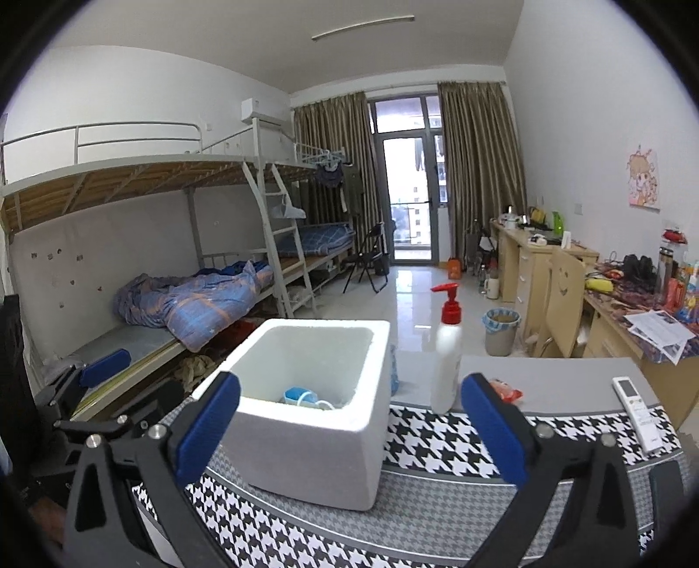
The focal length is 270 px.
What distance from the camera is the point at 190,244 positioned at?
228.2 centimetres

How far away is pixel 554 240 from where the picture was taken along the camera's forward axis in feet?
4.938

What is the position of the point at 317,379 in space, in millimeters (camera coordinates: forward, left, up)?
(357, 45, -113)

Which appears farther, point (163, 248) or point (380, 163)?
point (380, 163)

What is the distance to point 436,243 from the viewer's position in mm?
3708

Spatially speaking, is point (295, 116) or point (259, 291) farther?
point (295, 116)

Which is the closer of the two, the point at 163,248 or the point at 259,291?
the point at 259,291

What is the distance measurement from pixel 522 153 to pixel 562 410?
368.6 cm

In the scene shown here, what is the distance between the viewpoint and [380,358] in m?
0.254

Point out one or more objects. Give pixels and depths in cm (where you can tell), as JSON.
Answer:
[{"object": "box", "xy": [315, 455], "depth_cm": 19.1}, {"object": "mask", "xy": [297, 396], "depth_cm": 26.0}, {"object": "red packet", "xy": [507, 391], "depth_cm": 34.3}, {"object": "white remote", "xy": [638, 413]}]

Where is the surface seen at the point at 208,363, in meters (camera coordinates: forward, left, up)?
(1.620, 0.971, -0.449)

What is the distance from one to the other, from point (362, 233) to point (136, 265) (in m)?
2.979

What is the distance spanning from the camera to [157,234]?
1.917 meters

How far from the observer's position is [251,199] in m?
3.089

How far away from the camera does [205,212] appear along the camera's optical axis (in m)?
2.437

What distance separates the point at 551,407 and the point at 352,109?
4.148m

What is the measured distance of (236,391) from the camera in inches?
4.13

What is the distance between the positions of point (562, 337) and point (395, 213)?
10.727 ft
